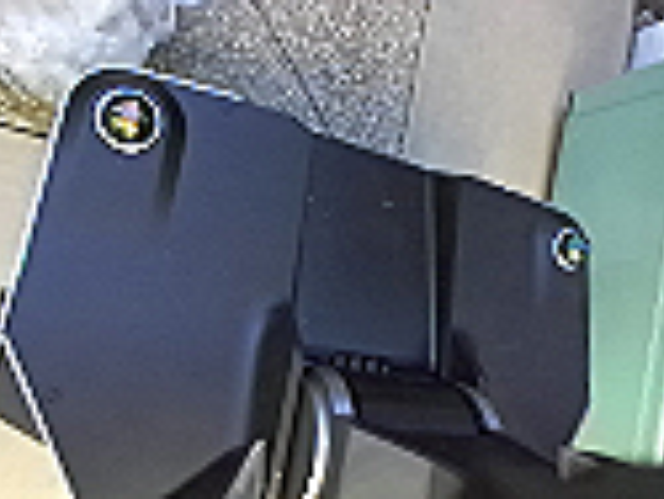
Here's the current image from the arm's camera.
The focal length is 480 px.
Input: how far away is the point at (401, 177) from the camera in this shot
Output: It's roughly 23.4 inches from the lens.
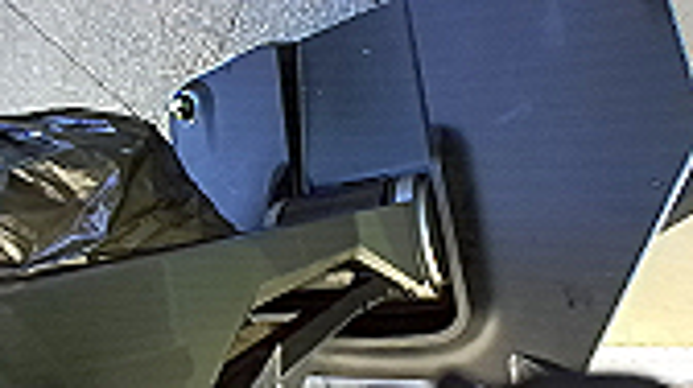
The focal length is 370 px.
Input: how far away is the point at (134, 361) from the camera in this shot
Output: It's roughly 4.3 inches from the lens.
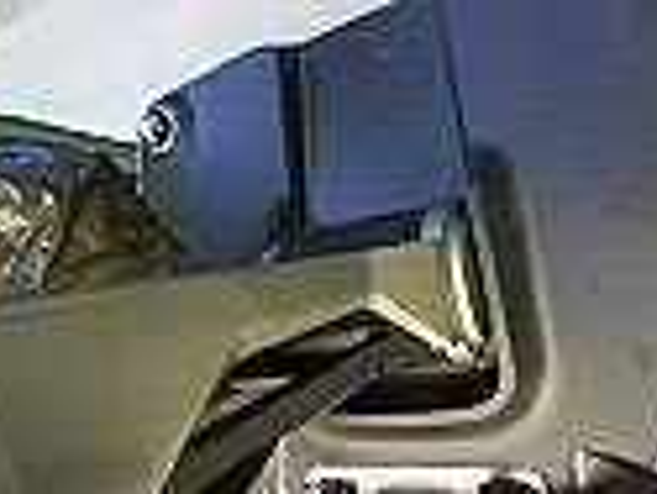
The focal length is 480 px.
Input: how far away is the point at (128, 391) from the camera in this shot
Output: It's roughly 5.1 inches from the lens.
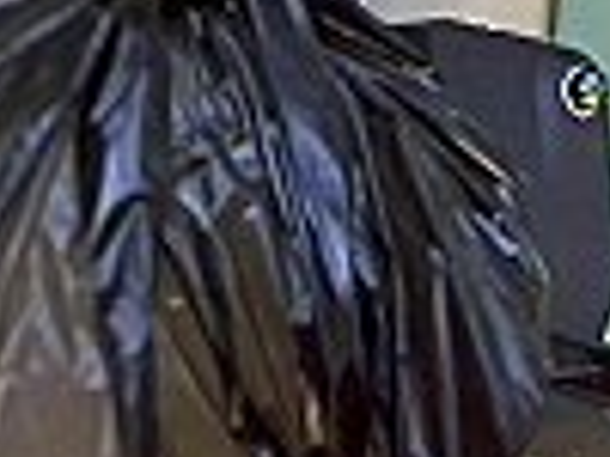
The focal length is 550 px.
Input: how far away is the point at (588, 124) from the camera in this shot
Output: It's roughly 23.4 inches from the lens.
